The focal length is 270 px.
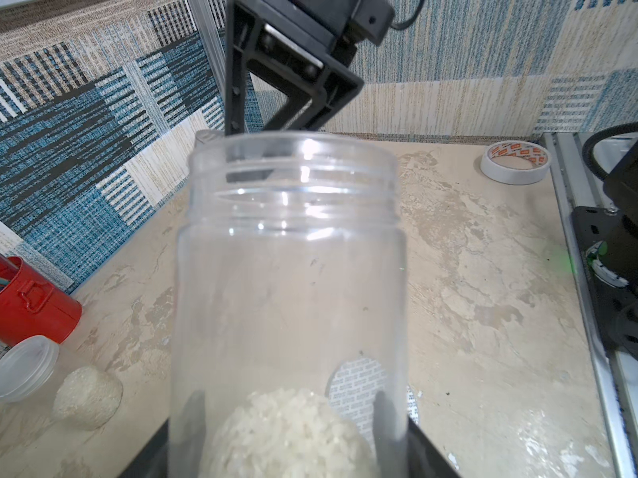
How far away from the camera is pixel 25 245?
40.8 centimetres

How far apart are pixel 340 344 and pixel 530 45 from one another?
62.4 centimetres

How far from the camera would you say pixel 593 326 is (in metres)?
0.312

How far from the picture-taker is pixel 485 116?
0.564m

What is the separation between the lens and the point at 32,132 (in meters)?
0.388

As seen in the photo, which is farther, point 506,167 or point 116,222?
point 116,222

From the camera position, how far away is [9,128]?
364 millimetres

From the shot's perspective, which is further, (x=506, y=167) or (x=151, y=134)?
(x=151, y=134)

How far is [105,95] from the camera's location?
472 mm

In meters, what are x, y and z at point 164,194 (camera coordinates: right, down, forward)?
(-0.383, -0.102, 0.626)

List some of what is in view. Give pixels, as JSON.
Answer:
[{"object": "jar", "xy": [291, 269]}]

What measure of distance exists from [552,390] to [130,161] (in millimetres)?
735

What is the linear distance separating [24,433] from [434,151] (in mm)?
723

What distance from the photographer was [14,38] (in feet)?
1.142

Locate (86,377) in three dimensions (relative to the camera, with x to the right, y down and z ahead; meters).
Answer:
(-0.266, 0.149, 0.284)

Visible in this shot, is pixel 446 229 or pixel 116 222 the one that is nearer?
pixel 446 229

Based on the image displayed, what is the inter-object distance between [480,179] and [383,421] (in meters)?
0.488

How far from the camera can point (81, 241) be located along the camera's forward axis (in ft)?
1.581
